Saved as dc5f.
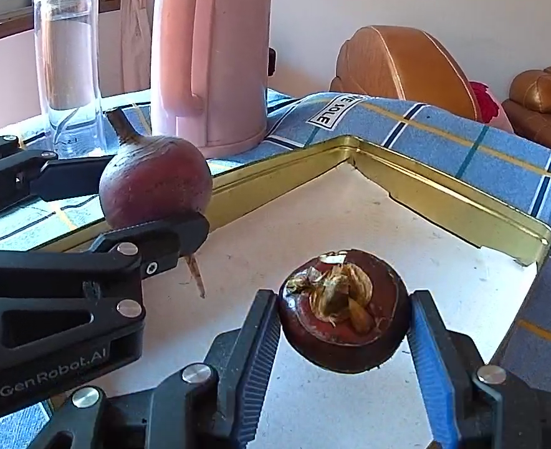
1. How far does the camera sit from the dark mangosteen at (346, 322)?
approximately 103 millimetres
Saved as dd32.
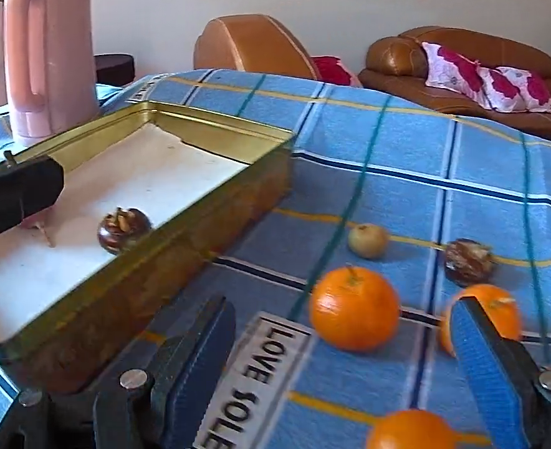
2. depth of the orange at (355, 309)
approximately 184 millimetres
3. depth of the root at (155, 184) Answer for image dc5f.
approximately 147 millimetres
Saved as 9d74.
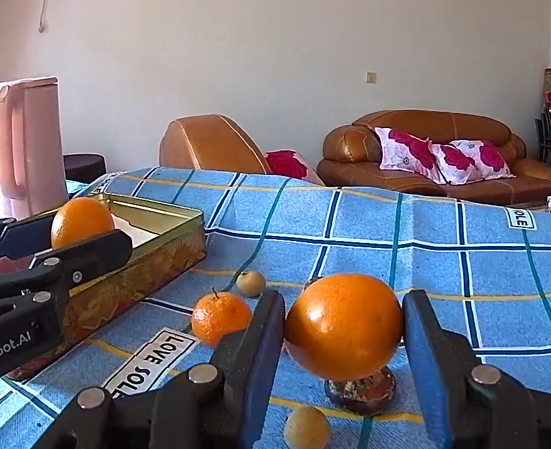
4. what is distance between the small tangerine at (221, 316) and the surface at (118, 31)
approximately 2577 millimetres
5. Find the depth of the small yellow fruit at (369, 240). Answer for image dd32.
approximately 258 millimetres
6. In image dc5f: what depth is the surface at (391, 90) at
approximately 1129 millimetres
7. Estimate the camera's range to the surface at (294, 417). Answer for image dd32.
approximately 162 millimetres
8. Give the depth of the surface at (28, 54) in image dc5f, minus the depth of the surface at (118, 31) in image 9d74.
-1000 millimetres
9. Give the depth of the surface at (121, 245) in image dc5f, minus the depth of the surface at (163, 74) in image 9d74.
-2277 millimetres
